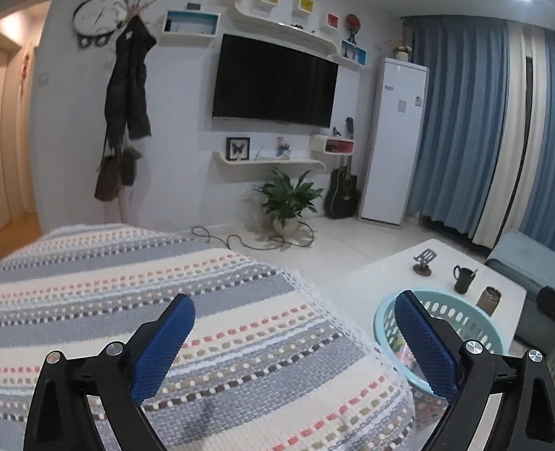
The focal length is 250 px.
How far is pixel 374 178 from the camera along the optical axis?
2.366m

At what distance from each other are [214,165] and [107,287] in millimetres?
1642

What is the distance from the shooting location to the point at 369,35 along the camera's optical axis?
6.473 ft

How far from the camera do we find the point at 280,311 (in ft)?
0.897

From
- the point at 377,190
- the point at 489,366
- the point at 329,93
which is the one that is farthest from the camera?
the point at 377,190

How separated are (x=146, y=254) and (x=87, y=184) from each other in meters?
1.497

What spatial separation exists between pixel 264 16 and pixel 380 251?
2.144m

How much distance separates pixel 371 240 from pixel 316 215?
0.643 meters

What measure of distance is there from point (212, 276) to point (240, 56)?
5.638 feet

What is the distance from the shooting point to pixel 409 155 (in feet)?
7.111

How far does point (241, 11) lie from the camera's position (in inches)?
49.68

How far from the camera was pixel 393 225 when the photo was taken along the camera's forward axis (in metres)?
2.503

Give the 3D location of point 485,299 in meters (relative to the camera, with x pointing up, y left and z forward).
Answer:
(-0.224, -0.611, 0.533)

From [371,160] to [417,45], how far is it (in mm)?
1601

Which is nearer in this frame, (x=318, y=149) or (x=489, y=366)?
(x=489, y=366)

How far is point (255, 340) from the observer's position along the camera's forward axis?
0.762 ft

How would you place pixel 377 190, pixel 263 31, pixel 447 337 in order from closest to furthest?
pixel 447 337
pixel 263 31
pixel 377 190

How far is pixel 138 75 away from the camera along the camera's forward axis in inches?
37.16

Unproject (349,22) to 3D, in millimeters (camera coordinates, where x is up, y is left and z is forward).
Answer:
(1964, -645, 1776)

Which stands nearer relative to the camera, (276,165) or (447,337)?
(447,337)

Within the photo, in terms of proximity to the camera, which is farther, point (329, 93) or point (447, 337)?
point (329, 93)

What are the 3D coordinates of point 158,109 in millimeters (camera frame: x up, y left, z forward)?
(761, 801, 1414)

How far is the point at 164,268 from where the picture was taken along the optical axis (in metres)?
0.316
